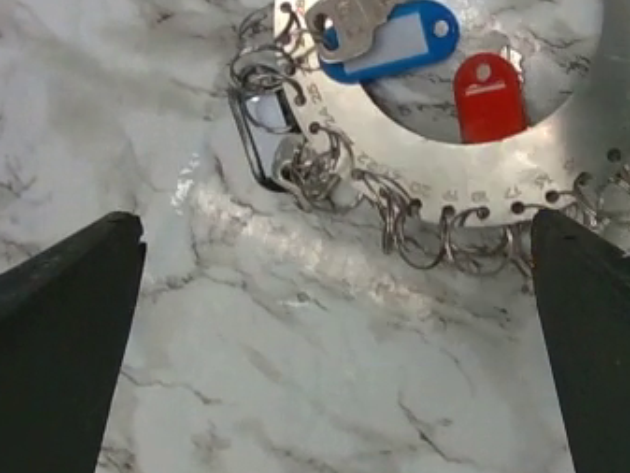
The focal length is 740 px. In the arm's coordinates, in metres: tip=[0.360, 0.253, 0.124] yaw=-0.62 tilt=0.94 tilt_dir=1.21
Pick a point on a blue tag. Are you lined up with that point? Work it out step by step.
Blue tag: at (421, 32)
Where the gripper would land if it went straight down: (447, 195)
Gap right in the picture ≈ -0.008 m
Gap up in the picture ≈ 0.056 m
Picture right, in the arm's axes = (cos(yaw), sin(yaw)) = (cos(-0.62), sin(-0.62)) = (0.814, -0.581)
Picture up, in the arm's axes = (-sin(yaw), cos(yaw)) = (0.581, 0.814)
Move = gap right × picture right + gap up × picture up = -0.008 × (0.814, -0.581) + 0.056 × (0.581, 0.814) = (0.026, 0.050) m
Goal = tip + move = (0.360, 0.253) + (0.026, 0.050) = (0.386, 0.303) m
Distance to move = √(0.026² + 0.050²) = 0.056 m
Lined up (within 0.02 m)? 0.056 ≥ 0.02, so no
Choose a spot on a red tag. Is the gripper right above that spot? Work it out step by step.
Red tag: at (488, 90)
Where the gripper would land if it went straight down: (447, 195)
Gap right in the picture ≈ 0.015 m
Gap up in the picture ≈ 0.035 m
Picture right, in the arm's axes = (cos(yaw), sin(yaw)) = (cos(-0.62), sin(-0.62)) = (0.814, -0.581)
Picture up, in the arm's axes = (-sin(yaw), cos(yaw)) = (0.581, 0.814)
Move = gap right × picture right + gap up × picture up = 0.015 × (0.814, -0.581) + 0.035 × (0.581, 0.814) = (0.033, 0.020) m
Goal = tip + move = (0.360, 0.253) + (0.033, 0.020) = (0.393, 0.273) m
Distance to move = √(0.033² + 0.020²) = 0.039 m
Lined up (within 0.02 m)? 0.039 ≥ 0.02, so no
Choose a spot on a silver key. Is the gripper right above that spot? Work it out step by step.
Silver key: at (350, 14)
Where the gripper would land if it went straight down: (447, 195)
Gap right in the picture ≈ -0.033 m
Gap up in the picture ≈ 0.064 m
Picture right, in the arm's axes = (cos(yaw), sin(yaw)) = (cos(-0.62), sin(-0.62)) = (0.814, -0.581)
Picture up, in the arm's axes = (-sin(yaw), cos(yaw)) = (0.581, 0.814)
Move = gap right × picture right + gap up × picture up = -0.033 × (0.814, -0.581) + 0.064 × (0.581, 0.814) = (0.010, 0.071) m
Goal = tip + move = (0.360, 0.253) + (0.010, 0.071) = (0.370, 0.324) m
Distance to move = √(0.010² + 0.071²) = 0.072 m
Lined up (within 0.02 m)? 0.072 ≥ 0.02, so no
